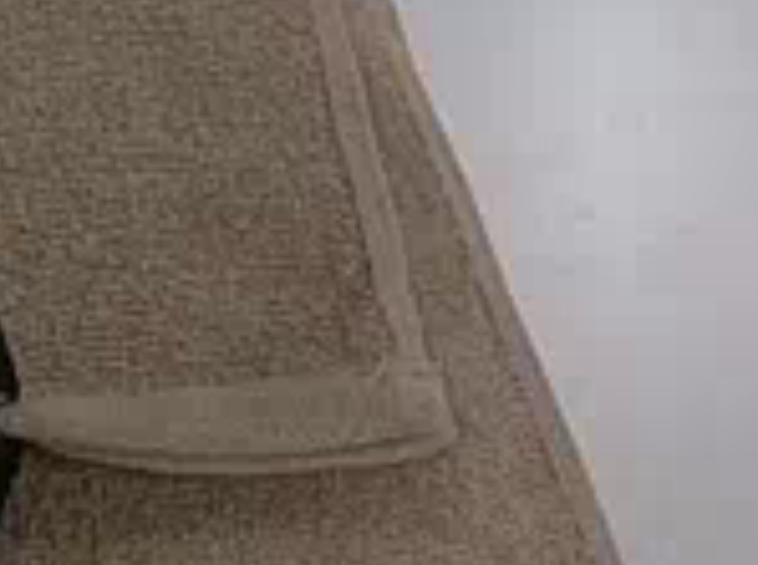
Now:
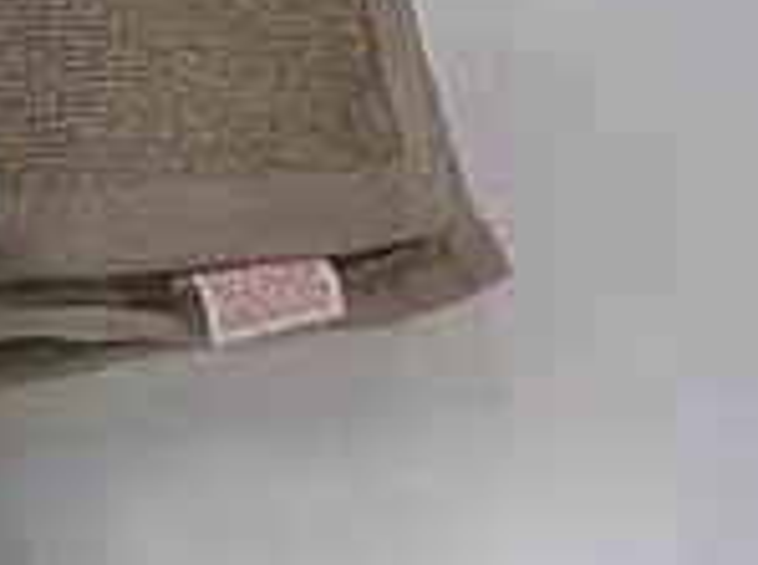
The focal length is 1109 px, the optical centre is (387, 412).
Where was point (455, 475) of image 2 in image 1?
out of view
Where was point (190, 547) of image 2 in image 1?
out of view
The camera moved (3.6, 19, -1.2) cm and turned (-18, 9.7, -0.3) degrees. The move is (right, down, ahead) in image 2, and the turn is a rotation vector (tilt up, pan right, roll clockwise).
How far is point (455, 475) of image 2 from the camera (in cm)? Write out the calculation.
Match in image 1: out of view, so can't triangulate
Estimated depth: about 25.2 cm
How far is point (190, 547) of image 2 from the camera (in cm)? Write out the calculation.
Match in image 1: out of view, so can't triangulate
Estimated depth: about 22.2 cm
